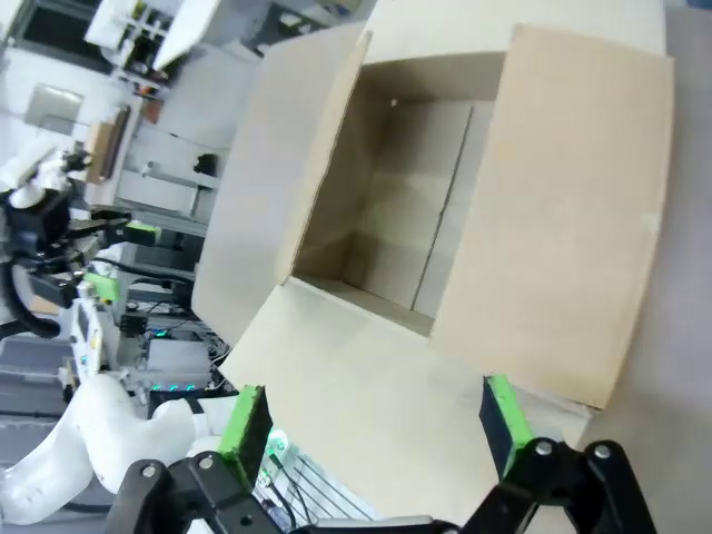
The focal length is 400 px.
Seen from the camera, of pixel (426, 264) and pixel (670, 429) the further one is pixel (426, 264).
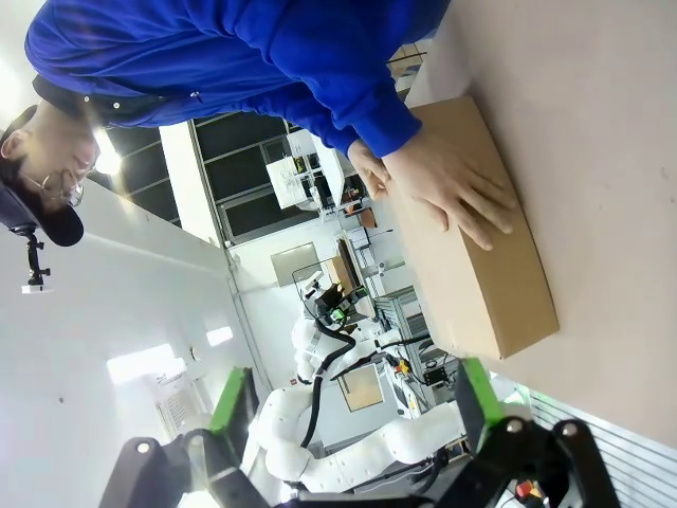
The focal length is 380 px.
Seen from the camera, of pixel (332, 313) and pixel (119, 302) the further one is pixel (119, 302).
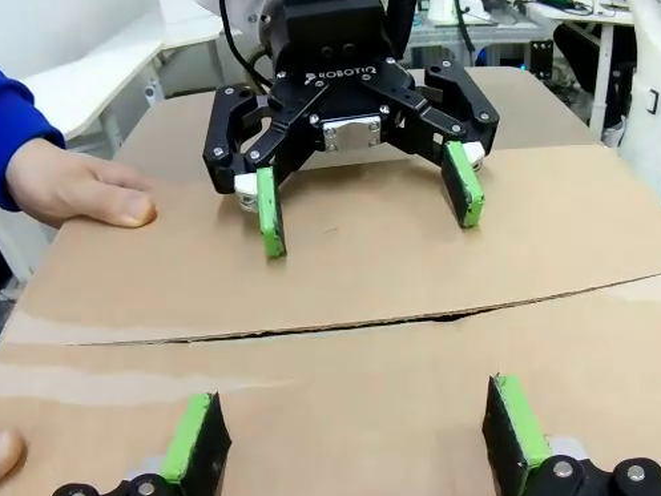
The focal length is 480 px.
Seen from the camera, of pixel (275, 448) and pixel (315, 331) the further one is pixel (315, 331).
